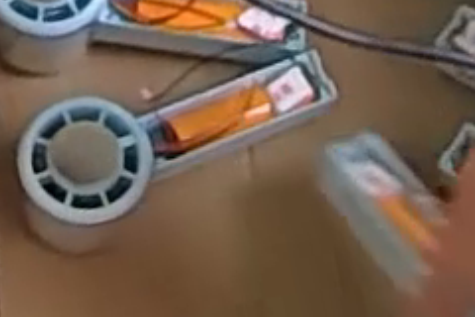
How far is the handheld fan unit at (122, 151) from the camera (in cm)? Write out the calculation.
Endpoints: (27, 224), (315, 51)
Real size ≈ 15.2 cm
Size in the image = √((315 - 27)² + (224 - 51)²) = 336 px
Focal length ≈ 1280 px
Distance from the camera = focal length × real size / size in the image = 1280 × 15.2 / 336 = 57.9 cm
